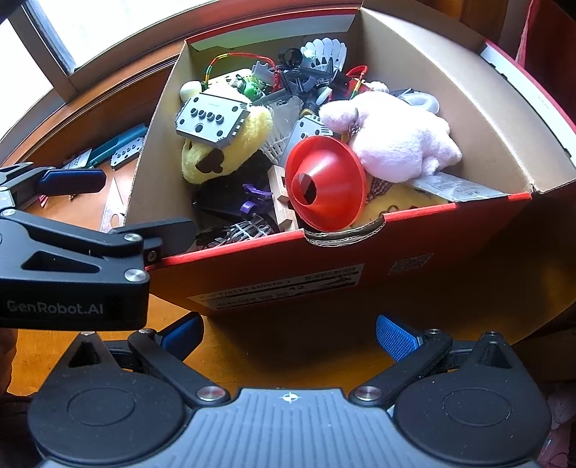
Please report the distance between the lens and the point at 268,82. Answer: About 24.9 centimetres from the camera.
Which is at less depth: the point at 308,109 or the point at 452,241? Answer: The point at 452,241.
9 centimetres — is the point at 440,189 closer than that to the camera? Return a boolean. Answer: False
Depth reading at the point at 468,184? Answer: It's 13.3 centimetres away.
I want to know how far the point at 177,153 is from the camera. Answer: Depth: 21.9 centimetres.
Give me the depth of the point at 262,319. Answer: Approximately 22.0 centimetres.
